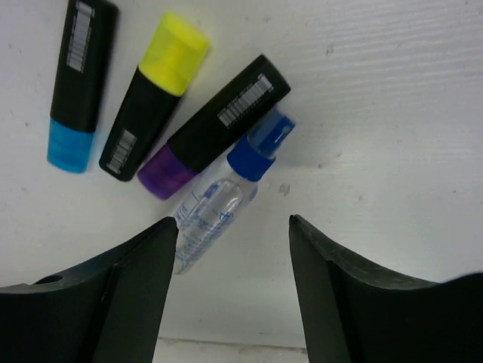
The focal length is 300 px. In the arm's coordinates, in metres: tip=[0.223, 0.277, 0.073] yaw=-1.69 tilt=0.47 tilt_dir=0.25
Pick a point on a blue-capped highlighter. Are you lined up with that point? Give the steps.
Blue-capped highlighter: pixel (89, 26)
Spot straight below the gripper: (241, 199)
Offset right in the image ≈ -0.076 m
Offset up in the image ≈ 0.091 m
Image right, in the arm's axes = (cos(yaw), sin(yaw)) = (cos(-1.69), sin(-1.69)) = (-0.119, -0.993)
Image up, in the arm's axes = (-sin(yaw), cos(yaw)) = (0.993, -0.119)
Move = offset right · image right + offset up · image up = -0.076 · (-0.119, -0.993) + 0.091 · (0.993, -0.119) = (0.099, 0.065) m
Target = tip + move = (0.223, 0.277) + (0.099, 0.065) = (0.322, 0.342) m
Distance to move = √(0.099² + 0.065²) = 0.118 m
Lined up (within 0.02 m)? 0.118 ≥ 0.02, so no
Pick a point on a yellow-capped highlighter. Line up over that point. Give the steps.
Yellow-capped highlighter: pixel (178, 47)
Spot straight below the gripper: (241, 199)
Offset right in the image ≈ -0.030 m
Offset up in the image ≈ 0.080 m
Image right, in the arm's axes = (cos(yaw), sin(yaw)) = (cos(-1.69), sin(-1.69)) = (-0.119, -0.993)
Image up, in the arm's axes = (-sin(yaw), cos(yaw)) = (0.993, -0.119)
Move = offset right · image right + offset up · image up = -0.030 · (-0.119, -0.993) + 0.080 · (0.993, -0.119) = (0.083, 0.020) m
Target = tip + move = (0.223, 0.277) + (0.083, 0.020) = (0.306, 0.297) m
Distance to move = √(0.083² + 0.020²) = 0.085 m
Lined up before moving (within 0.02 m)? 0.085 ≥ 0.02, so no
